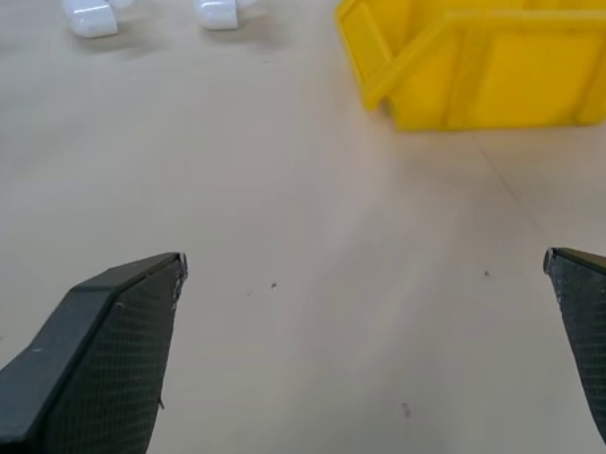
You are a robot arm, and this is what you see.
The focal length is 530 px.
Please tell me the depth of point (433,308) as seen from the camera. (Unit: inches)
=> 8.4 in
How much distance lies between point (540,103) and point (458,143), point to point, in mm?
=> 54 mm
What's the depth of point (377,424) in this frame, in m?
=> 0.178 m
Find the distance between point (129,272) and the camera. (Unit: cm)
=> 8.7 cm
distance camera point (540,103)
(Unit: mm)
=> 296 mm
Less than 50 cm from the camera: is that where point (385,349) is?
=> yes
